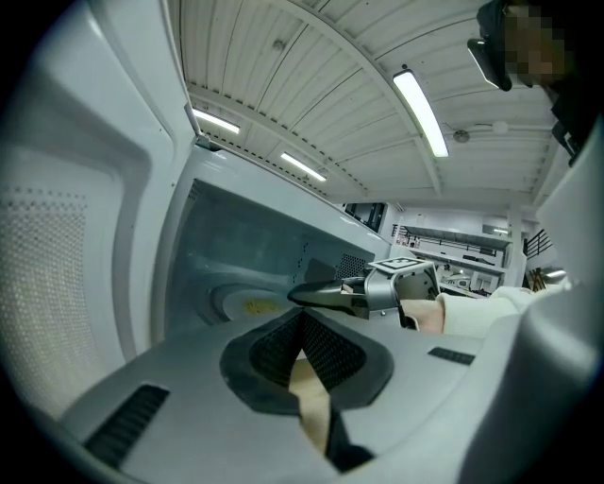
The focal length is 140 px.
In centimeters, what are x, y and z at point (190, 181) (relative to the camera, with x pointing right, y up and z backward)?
(-9.4, 5.0, -9.6)

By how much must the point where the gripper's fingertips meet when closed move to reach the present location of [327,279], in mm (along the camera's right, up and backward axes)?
(50, -40, -227)

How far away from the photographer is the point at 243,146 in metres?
3.96

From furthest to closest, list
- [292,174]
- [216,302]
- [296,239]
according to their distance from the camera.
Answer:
[292,174] → [296,239] → [216,302]

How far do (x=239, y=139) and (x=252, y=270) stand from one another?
15.609ft

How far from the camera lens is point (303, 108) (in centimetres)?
208.5

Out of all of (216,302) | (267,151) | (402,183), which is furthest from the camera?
(267,151)

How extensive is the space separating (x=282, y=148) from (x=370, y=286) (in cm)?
442.8

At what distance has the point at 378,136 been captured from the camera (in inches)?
85.53

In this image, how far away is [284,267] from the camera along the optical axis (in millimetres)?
456

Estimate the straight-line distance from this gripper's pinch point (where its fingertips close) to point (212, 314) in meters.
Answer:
0.19

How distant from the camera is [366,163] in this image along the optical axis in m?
3.10

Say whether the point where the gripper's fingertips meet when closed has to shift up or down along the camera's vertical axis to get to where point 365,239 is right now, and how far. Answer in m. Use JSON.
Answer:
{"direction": "up", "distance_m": 0.056}

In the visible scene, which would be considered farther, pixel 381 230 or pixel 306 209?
pixel 381 230

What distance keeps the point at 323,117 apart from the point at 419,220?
2877 mm

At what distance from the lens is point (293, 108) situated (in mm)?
2137

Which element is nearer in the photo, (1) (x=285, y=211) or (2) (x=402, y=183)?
(1) (x=285, y=211)

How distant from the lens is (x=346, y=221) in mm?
190

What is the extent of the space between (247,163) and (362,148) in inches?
139.71

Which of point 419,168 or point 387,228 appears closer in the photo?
point 419,168

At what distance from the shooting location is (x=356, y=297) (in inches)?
6.34

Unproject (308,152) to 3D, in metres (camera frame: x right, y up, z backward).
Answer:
(0.130, 2.264, -3.301)

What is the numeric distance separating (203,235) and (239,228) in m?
0.09

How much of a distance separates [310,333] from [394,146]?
3.34 meters

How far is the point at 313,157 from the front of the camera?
134.45 inches

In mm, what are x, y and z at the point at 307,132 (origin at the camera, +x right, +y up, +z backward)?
(94, 2474, -2795)

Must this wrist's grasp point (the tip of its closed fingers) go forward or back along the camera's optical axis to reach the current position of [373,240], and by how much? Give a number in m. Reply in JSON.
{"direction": "forward", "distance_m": 0.124}
